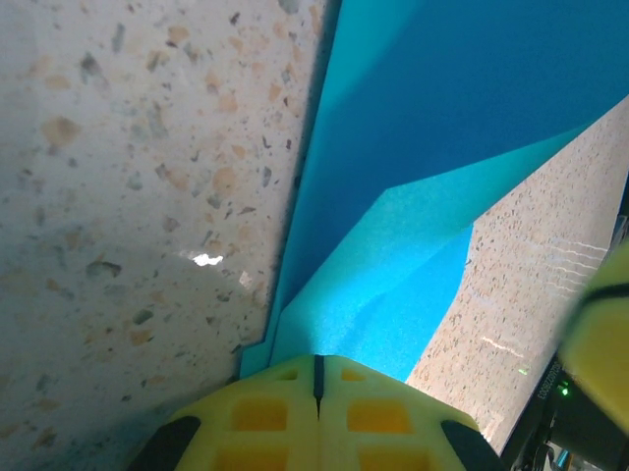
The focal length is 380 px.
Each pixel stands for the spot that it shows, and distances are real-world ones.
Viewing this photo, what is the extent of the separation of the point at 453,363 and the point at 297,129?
14.0 centimetres

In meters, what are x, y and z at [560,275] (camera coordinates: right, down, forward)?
(0.192, 0.031, 0.295)

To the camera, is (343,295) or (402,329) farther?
(402,329)

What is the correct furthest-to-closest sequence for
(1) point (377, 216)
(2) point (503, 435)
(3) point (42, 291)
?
(2) point (503, 435) → (1) point (377, 216) → (3) point (42, 291)

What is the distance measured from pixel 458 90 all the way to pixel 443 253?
0.053 m

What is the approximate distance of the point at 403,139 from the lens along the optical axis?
9.5cm

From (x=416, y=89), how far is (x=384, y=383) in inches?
2.72

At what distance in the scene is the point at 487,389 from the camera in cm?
22.4

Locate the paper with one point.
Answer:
[423,196]

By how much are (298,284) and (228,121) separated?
0.122 ft

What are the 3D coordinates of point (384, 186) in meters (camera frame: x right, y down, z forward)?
(0.017, -0.012, 0.092)

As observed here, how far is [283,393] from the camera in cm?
7.1

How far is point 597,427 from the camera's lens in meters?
0.322

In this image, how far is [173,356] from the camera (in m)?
0.067

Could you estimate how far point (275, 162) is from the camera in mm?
72

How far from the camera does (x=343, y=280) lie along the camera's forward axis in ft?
0.303

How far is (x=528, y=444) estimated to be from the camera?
32.2 cm

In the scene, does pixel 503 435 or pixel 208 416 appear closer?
pixel 208 416
